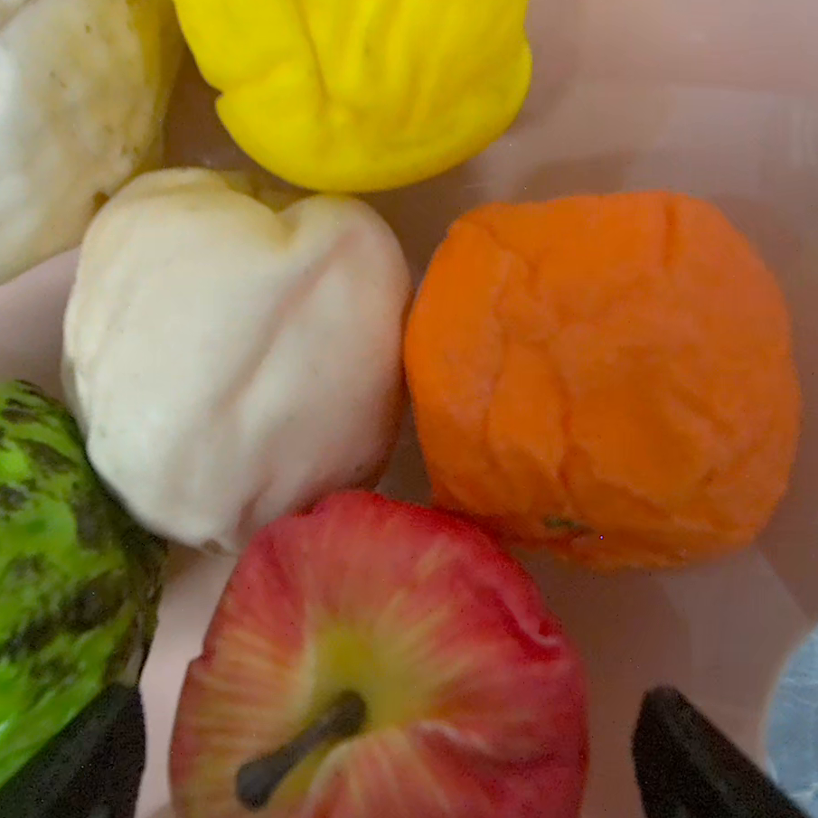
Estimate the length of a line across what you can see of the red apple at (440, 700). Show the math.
Actual size ≈ 5.6 cm
Edges: (179, 700), (587, 700)
Size in pixels = 587 - 179 = 408 px
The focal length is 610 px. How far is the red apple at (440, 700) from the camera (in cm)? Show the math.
Distance = focal length × actual size / size in pixels = 610 × 5.6 / 408 = 8.4 cm
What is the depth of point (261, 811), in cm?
7.7
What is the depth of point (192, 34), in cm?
9.4
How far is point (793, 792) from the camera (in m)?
0.17
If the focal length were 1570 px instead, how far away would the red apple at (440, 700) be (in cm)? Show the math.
Distance = focal length × actual size / size in pixels = 1570 × 5.6 / 408 = 21.5 cm
